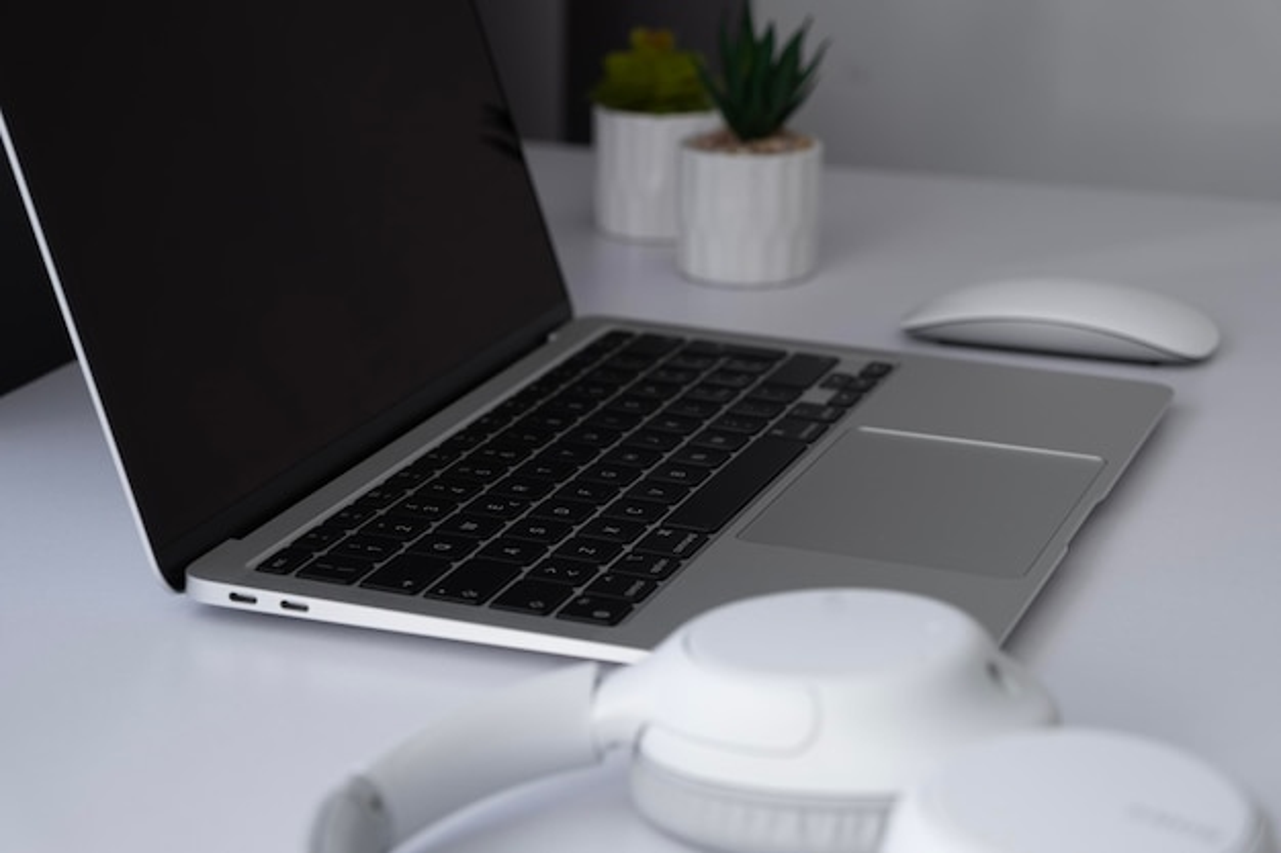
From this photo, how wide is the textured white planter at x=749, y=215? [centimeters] 6.2cm
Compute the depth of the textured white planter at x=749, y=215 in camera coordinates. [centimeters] 121.9cm
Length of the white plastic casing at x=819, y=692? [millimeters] 104mm
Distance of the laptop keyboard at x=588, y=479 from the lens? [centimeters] 93.6cm
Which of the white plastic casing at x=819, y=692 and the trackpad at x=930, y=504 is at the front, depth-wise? The white plastic casing
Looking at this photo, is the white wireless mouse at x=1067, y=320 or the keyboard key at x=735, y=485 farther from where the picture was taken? The white wireless mouse
